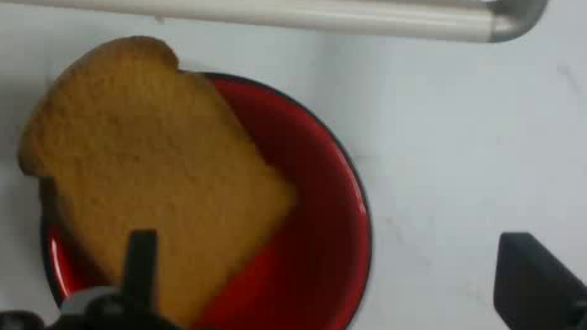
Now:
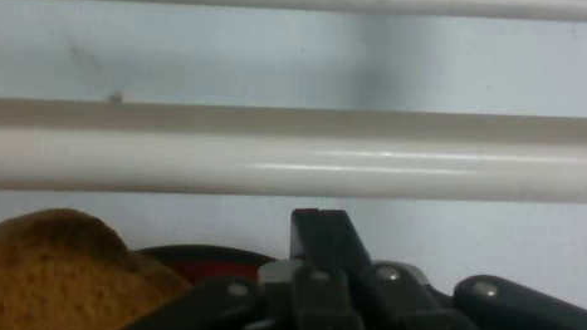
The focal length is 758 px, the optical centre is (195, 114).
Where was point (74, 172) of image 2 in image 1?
[154, 5]
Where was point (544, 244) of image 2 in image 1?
[452, 108]
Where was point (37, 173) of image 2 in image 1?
[135, 4]
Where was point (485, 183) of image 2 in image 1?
[375, 24]
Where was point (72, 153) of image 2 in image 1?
out of view
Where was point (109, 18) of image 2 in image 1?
out of view
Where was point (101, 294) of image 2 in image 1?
[164, 81]
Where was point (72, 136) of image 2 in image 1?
out of view
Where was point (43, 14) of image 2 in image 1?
out of view
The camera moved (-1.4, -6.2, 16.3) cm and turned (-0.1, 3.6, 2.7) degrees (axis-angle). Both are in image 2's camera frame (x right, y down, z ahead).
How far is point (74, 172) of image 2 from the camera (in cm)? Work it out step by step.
Same point in image 1: (154, 5)
Lens distortion: small
With the camera's turn undone = (154, 5) rotated by (0.1, -3.6, -2.7) degrees = (101, 6)
Parallax in y = 6 - 172 = -166 px
Pixels from centre = 6 - 114 = -108 px
Depth = (focal length * move down - pixels from centre * move ahead) / parallax = (758 * (-6.2) - (-108) * 16.3) / (-166) = (-4699.6 - (-1760.4)) / (-166) = -2939.2 / (-166) = 17.7 cm
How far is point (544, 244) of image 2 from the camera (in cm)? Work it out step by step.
Same point in image 1: (452, 108)
Lens distortion: small
With the camera's turn undone = (452, 108) rotated by (0.1, -3.6, -2.7) degrees = (399, 96)
Parallax in y = 96 - 244 = -148 px
Pixels from centre = 96 - 114 = -18 px
Depth = (focal length * move down - pixels from centre * move ahead) / parallax = (758 * (-6.2) - (-18) * 16.3) / (-148) = (-4699.6 - (-293.4)) / (-148) = -4406.2 / (-148) = 29.8 cm
